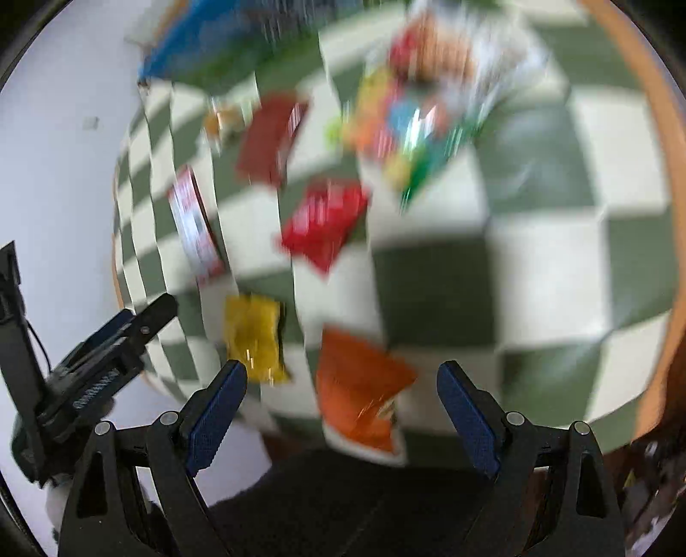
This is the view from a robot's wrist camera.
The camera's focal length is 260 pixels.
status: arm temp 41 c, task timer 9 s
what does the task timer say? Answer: the task timer says 9 s.
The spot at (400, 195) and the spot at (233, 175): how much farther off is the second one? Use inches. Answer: 2.9
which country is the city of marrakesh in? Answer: marrakesh is in morocco.
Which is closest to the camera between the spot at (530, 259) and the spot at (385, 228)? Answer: spot at (530, 259)
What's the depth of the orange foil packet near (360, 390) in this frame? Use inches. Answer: 6.9
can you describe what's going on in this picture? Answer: a black gripper with blue pads is held over a green and white checkered surface. several shiny wrapped packets in different colors are scattered across it, along with a clear bag of colorful things. the image is a bit blurry and the view is strongly curved at the edges.
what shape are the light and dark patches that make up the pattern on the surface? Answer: they're squares, though the lens makes some look a bit warped.
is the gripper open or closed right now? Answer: it's open
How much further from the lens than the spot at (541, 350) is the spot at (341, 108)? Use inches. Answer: 1.0
